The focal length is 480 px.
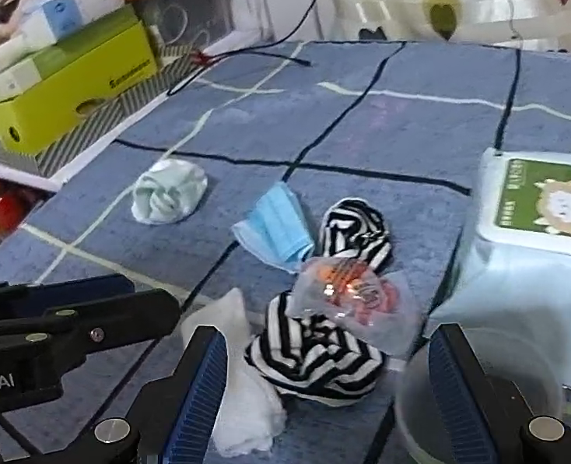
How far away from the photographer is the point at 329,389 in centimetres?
24.1

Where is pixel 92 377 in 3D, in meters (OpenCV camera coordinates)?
(-0.134, 0.101, 0.303)

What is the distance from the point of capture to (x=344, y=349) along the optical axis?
0.25 m

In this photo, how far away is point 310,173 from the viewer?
1.370 ft

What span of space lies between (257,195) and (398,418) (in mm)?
266

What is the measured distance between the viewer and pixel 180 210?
0.41m

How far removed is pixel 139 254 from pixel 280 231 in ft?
0.46

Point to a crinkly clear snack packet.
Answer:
(354, 295)

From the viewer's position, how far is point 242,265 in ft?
1.16

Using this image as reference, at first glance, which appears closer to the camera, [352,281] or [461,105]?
[352,281]

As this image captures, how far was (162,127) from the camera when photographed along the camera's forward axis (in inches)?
22.48

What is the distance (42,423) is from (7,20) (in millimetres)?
968

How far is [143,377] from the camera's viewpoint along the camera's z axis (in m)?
0.29

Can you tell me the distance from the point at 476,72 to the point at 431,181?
22.7cm

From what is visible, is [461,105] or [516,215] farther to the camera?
[461,105]

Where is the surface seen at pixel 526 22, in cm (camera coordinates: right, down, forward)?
(31.5, -27.6, 53.1)

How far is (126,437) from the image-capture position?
7.8 cm

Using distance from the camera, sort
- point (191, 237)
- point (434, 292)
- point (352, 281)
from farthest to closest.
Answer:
point (191, 237) > point (434, 292) > point (352, 281)
